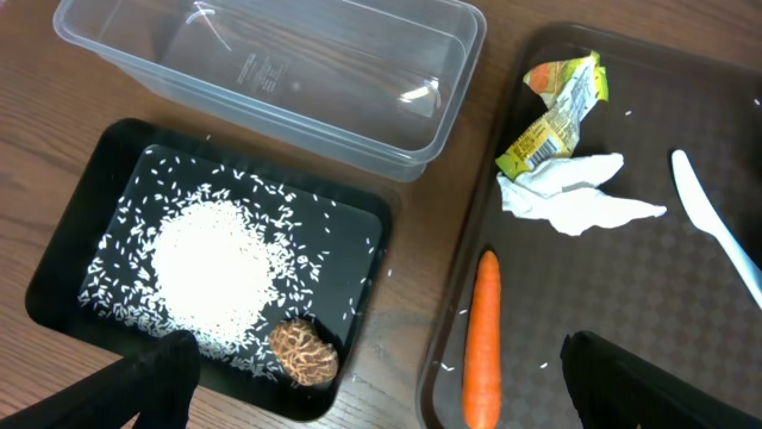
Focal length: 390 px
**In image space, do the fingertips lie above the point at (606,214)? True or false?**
False

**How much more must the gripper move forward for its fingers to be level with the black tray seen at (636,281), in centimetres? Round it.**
21 cm

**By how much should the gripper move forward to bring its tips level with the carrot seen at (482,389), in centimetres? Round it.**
14 cm

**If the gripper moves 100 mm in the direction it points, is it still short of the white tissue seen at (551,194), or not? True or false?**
True

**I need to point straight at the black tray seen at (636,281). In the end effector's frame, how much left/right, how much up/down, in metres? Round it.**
Right 0.22 m, then down 0.13 m

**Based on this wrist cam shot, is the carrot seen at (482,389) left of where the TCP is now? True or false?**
False

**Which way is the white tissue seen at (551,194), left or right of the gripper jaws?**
Right

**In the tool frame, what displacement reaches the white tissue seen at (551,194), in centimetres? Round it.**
Right 14 cm, then down 6 cm, then forward 23 cm

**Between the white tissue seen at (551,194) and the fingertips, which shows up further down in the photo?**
The fingertips

